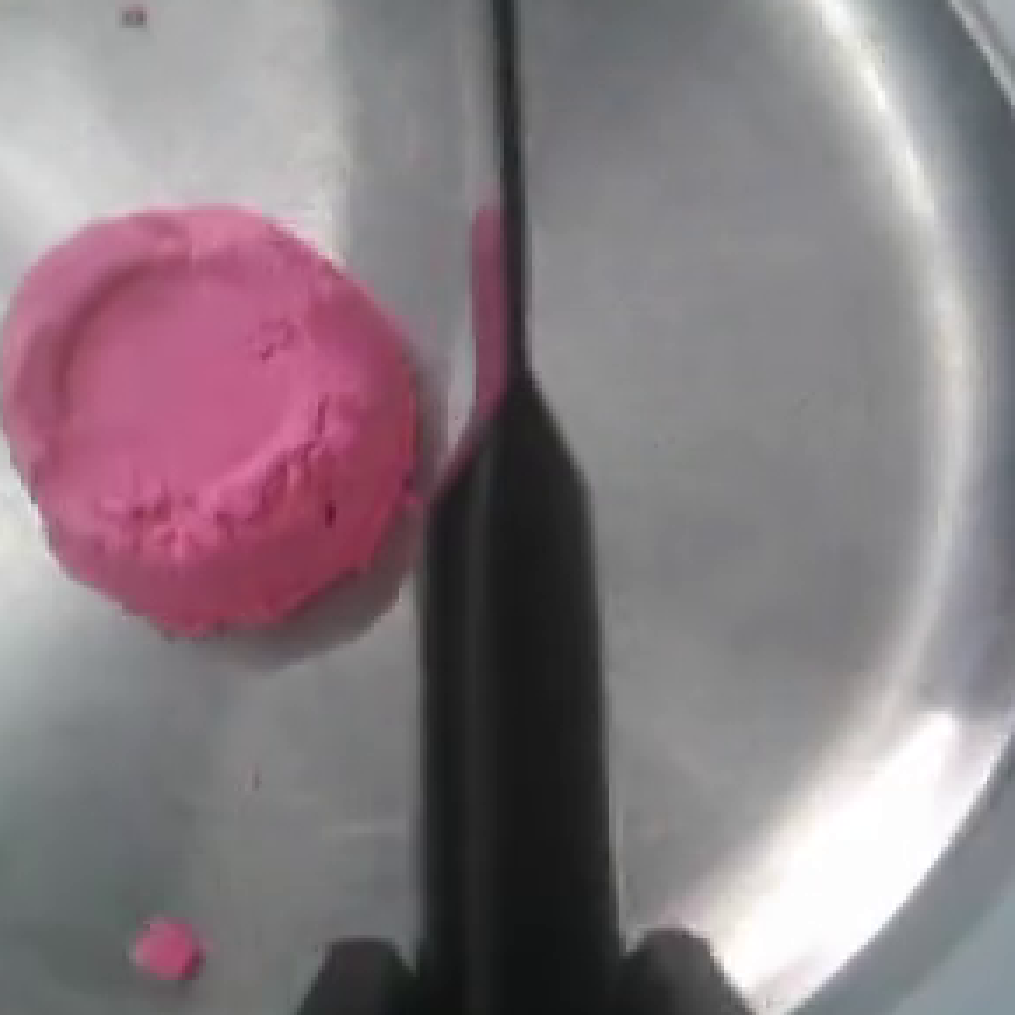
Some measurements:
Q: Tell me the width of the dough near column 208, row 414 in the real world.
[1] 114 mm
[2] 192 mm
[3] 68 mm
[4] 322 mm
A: 3
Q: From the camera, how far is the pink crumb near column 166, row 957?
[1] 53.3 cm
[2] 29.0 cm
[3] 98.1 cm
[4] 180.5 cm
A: 2
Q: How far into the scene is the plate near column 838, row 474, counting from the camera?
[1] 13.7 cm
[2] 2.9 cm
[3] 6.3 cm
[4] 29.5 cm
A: 4
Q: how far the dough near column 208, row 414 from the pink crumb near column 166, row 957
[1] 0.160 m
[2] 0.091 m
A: 2
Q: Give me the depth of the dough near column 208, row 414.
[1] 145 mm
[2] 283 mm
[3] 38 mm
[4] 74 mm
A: 2
